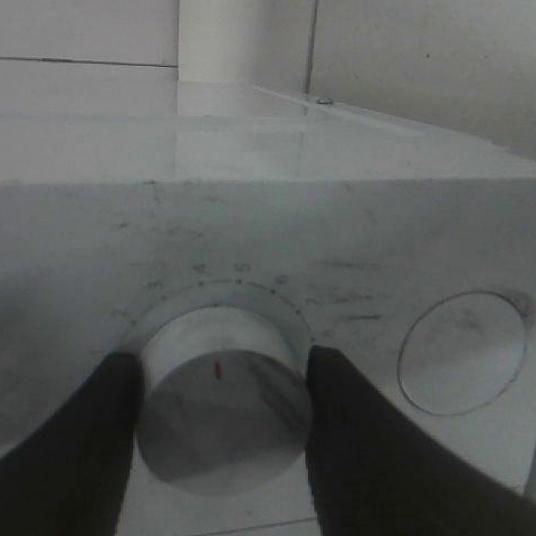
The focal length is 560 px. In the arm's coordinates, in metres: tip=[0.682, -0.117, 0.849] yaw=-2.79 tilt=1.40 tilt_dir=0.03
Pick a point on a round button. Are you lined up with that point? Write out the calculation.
Round button: at (463, 351)
Spot straight below the gripper: (218, 391)
Offset right in the image ≈ -0.007 m, ignoring height (the point only appears right of the landing spot because of the viewpoint)
Offset up in the image ≈ 0.005 m
Image right, in the arm's axes = (cos(yaw), sin(yaw)) = (cos(-2.79), sin(-2.79)) = (-0.939, -0.344)
Image up, in the arm's axes = (-sin(yaw), cos(yaw)) = (0.344, -0.939)
Move = offset right × image right + offset up × image up = -0.007 × (-0.939, -0.344) + 0.005 × (0.344, -0.939) = (0.008, -0.002) m
New position = tip + move = (0.682, -0.117) + (0.008, -0.002) = (0.690, -0.119) m
Length of the move = √(0.008² + (-0.002)²) = 0.008 m
Lined up (within 0.02 m)? 0.008 < 0.02, so yes
